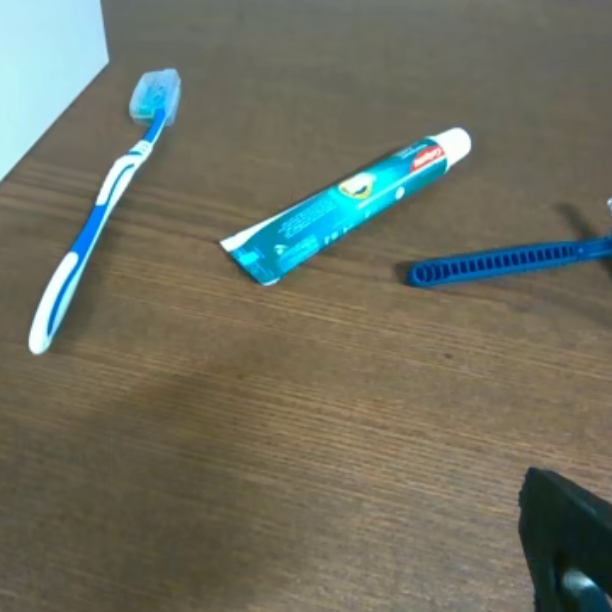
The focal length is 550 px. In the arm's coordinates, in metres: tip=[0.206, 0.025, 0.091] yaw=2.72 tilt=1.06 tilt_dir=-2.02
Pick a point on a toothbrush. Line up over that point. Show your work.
Toothbrush: pixel (155, 99)
Where the gripper would land: (212, 599)
Error right in the image ~ -0.038 m
Error up in the image ~ 0.249 m
Image right, in the arm's axes = (cos(yaw), sin(yaw)) = (cos(2.72), sin(2.72)) = (-0.912, 0.409)
Image up, in the arm's axes = (-sin(yaw), cos(yaw)) = (-0.409, -0.912)
Move = error right * image right + error up * image up = -0.038 * (-0.912, 0.409) + 0.249 * (-0.409, -0.912) = (-0.067, -0.243) m
Goal = tip + move = (0.206, 0.025) + (-0.067, -0.243) = (0.139, -0.218) m
Length of the move = sqrt((-0.067)**2 + (-0.243)**2) = 0.252 m
Already lined up (within 0.02 m)? 0.252 >= 0.02, so no
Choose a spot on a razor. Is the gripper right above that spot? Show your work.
Razor: pixel (502, 262)
Where the gripper would land: (212, 599)
Error right in the image ~ 0.132 m
Error up in the image ~ 0.140 m
Image right, in the arm's axes = (cos(yaw), sin(yaw)) = (cos(2.72), sin(2.72)) = (-0.912, 0.409)
Image up, in the arm's axes = (-sin(yaw), cos(yaw)) = (-0.409, -0.912)
Move = error right * image right + error up * image up = 0.132 * (-0.912, 0.409) + 0.140 * (-0.409, -0.912) = (-0.178, -0.074) m
Goal = tip + move = (0.206, 0.025) + (-0.178, -0.074) = (0.028, -0.049) m
Length of the move = sqrt((-0.178)**2 + (-0.074)**2) = 0.193 m
Lined up (within 0.02 m)? 0.193 >= 0.02, so no
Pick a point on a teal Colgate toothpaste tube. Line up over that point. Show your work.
Teal Colgate toothpaste tube: pixel (291, 237)
Where the gripper would land: (212, 599)
Error right in the image ~ 0.033 m
Error up in the image ~ 0.147 m
Image right, in the arm's axes = (cos(yaw), sin(yaw)) = (cos(2.72), sin(2.72)) = (-0.912, 0.409)
Image up, in the arm's axes = (-sin(yaw), cos(yaw)) = (-0.409, -0.912)
Move = error right * image right + error up * image up = 0.033 * (-0.912, 0.409) + 0.147 * (-0.409, -0.912) = (-0.090, -0.121) m
Goal = tip + move = (0.206, 0.025) + (-0.090, -0.121) = (0.116, -0.096) m
Length of the move = sqrt((-0.090)**2 + (-0.121)**2) = 0.151 m
Already lined up (within 0.02 m)? 0.151 >= 0.02, so no
